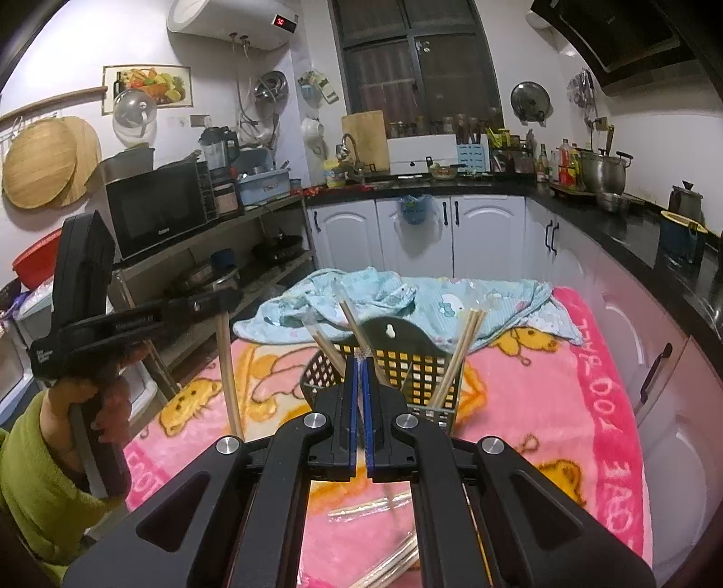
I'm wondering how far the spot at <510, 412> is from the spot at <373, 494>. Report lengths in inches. Estimated: 8.6 inches.
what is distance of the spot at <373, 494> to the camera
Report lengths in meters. The depth is 0.266 meters.
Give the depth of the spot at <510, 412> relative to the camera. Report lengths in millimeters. Around 328 millimeters.
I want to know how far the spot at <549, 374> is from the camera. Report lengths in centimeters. That's 36.5 centimeters.
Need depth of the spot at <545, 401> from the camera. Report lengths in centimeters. It's roughly 32.3 centimeters from the lens.
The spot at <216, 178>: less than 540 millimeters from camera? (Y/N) N.
